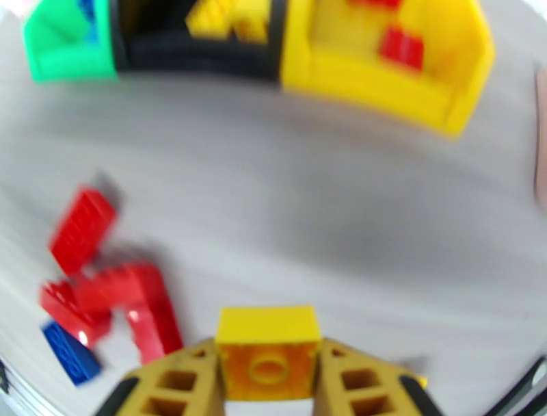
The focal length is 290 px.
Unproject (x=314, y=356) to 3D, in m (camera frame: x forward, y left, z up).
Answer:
(0.077, -0.013, -0.044)

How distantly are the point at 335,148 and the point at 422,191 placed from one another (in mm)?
68

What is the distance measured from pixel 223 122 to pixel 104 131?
0.10 metres

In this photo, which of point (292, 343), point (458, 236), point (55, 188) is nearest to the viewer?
point (292, 343)

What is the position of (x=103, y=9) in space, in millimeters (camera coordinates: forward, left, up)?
(125, 113, 135)

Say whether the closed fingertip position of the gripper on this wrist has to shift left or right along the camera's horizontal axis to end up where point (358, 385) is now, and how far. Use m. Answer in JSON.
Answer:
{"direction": "right", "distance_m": 0.024}

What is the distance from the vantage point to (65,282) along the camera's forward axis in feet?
0.61

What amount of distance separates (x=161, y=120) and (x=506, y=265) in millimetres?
297

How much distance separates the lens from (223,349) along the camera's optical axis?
77 millimetres

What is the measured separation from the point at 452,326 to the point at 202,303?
0.614 feet

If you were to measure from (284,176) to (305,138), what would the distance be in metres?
0.03

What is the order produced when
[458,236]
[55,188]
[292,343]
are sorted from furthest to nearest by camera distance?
[55,188], [458,236], [292,343]

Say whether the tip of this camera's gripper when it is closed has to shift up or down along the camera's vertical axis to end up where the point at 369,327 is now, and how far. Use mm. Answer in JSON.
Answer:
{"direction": "down", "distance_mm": 30}

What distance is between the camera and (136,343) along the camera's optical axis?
15.4 cm

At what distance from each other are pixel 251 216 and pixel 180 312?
8.4 cm

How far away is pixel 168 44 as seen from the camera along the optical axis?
146 mm

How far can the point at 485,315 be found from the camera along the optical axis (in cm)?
16.6

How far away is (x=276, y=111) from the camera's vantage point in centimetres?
18.6

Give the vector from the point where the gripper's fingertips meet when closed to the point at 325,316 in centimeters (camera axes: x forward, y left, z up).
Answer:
(8.7, -3.3, -2.0)

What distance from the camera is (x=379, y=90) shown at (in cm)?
14.3

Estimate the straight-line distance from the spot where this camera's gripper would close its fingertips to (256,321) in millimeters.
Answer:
17

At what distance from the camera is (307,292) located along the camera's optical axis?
0.586 feet

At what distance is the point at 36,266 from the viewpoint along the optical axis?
19.5 centimetres

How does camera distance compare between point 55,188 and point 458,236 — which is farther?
point 55,188

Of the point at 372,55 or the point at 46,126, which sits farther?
the point at 46,126

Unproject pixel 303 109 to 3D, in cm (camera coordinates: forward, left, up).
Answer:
(18.4, -2.2, 6.9)
